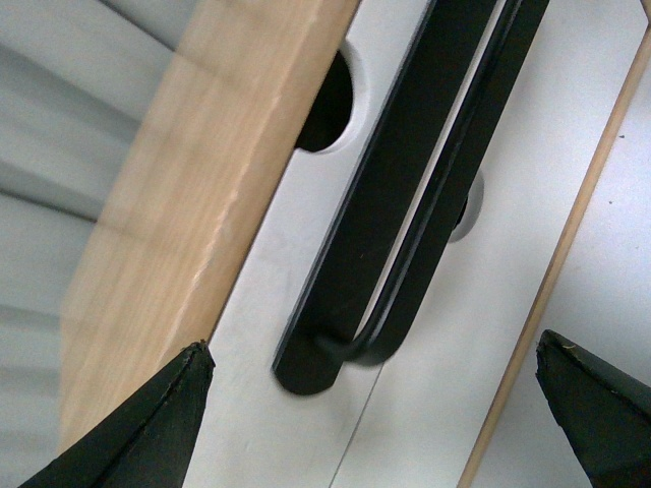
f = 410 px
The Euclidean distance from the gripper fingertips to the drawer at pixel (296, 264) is 4.3 cm.
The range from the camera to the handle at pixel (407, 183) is 14.2 cm.
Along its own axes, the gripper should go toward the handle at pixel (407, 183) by 2.0 cm to the right and 1.8 cm up.
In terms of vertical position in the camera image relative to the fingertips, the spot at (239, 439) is further down.
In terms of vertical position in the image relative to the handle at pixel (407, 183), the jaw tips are further down.
